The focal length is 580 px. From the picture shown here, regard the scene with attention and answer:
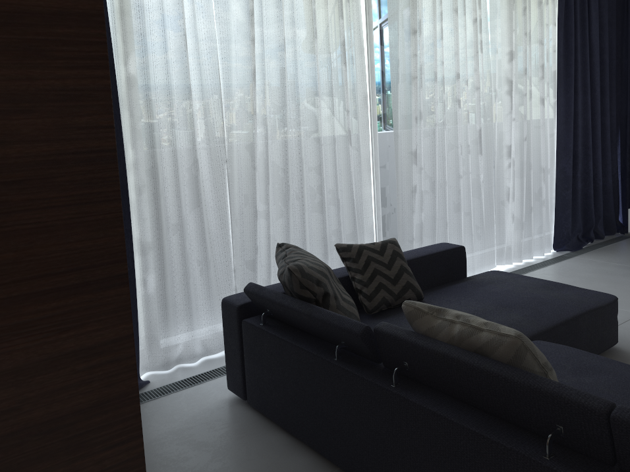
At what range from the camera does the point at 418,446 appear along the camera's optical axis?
1882 millimetres

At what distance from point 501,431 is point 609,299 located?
1831 mm

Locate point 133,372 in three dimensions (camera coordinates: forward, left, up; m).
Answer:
(1.35, 0.41, -0.31)

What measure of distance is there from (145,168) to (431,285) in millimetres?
1778

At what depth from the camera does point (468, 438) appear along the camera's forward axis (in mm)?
1705

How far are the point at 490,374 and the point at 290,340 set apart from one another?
3.11 feet

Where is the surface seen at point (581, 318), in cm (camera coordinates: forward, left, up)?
(295, -132, -41)

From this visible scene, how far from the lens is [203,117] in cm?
318

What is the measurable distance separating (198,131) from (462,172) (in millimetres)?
2154

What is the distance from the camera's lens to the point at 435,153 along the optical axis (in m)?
4.23

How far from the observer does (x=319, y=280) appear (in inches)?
96.5

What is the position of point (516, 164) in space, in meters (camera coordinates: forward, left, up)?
(4.93, -1.72, 0.61)

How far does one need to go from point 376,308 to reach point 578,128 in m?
3.48

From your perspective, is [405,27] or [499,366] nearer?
[499,366]

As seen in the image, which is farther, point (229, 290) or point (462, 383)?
point (229, 290)

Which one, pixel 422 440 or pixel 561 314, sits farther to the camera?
pixel 561 314

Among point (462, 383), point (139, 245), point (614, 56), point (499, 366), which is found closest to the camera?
point (499, 366)

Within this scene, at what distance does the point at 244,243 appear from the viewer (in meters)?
3.48

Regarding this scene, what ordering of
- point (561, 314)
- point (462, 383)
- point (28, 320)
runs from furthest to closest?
point (561, 314) > point (462, 383) > point (28, 320)

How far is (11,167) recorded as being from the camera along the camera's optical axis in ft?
3.74

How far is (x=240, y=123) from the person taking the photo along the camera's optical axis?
3.37 metres

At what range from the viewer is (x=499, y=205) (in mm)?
4839

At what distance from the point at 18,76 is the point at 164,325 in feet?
7.38
